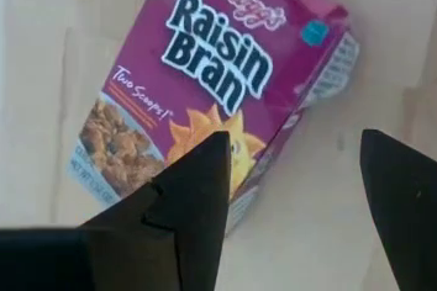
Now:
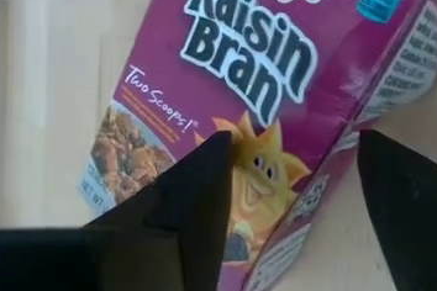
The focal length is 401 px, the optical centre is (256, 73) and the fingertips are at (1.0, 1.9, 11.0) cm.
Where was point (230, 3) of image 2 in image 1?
[206, 23]
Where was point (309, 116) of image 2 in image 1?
[265, 108]
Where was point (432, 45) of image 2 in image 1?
[347, 59]
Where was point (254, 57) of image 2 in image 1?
[224, 64]
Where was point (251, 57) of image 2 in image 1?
[221, 64]
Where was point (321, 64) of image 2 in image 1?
[275, 72]
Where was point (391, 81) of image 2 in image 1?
[320, 84]
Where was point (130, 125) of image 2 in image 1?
[115, 113]
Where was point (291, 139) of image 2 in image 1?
[251, 123]
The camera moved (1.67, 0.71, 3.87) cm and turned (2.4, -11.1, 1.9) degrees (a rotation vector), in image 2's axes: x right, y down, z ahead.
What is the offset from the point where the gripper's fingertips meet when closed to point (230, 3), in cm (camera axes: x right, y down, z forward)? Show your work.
Same point in image 1: (206, 23)
Lens distortion: small
With the camera's turn undone = (206, 23) rotated by (-2.4, 11.1, -1.9) degrees = (283, 41)
Disparity in x = 283 - 230 = 53 px
Pixels from centre = 283 - 256 = 27 px
Depth = (focal length * move right - pixels from centre * move ahead) / disparity = (401 * 1.67 - 27 * 3.87) / 53 = (669.67 - 104.49) / 53 = 565.18 / 53 = 10.7 cm
Right of the camera = (x - centre x) * depth / focal length = (230 - 256) * 10.7 / 401 = -0.7 cm
Down from the camera = (y - centre y) * depth / focal length = (3 - 73) * 10.7 / 401 = -1.9 cm
From the fingertips = (right, down, depth) - fingertips = (-0.7, -1.9, 10.7) - (1.0, 1.9, 11.0) = (-1.7, -3.8, -0.3) cm
If I closed now, would that point be between the fingertips? no
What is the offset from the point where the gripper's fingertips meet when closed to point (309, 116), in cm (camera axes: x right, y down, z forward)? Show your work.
Same point in image 1: (265, 108)
Lens distortion: small
With the camera's turn undone = (265, 108) rotated by (-2.4, 11.1, -1.9) degrees = (346, 124)
Disparity in x = 346 - 309 = 37 px
Pixels from centre = 346 - 256 = 90 px
Depth = (focal length * move right - pixels from centre * move ahead) / disparity = (401 * 1.67 - 90 * 3.87) / 37 = (669.67 - 348.3) / 37 = 321.37 / 37 = 8.7 cm
Right of the camera = (x - centre x) * depth / focal length = (309 - 256) * 8.7 / 401 = 1.1 cm
Down from the camera = (y - centre y) * depth / focal length = (116 - 73) * 8.7 / 401 = 0.9 cm
From the fingertips = (right, down, depth) - fingertips = (1.1, 0.9, 8.7) - (1.0, 1.9, 11.0) = (0.1, -1.0, -2.3) cm
If I closed now, would that point be between the fingertips? maybe
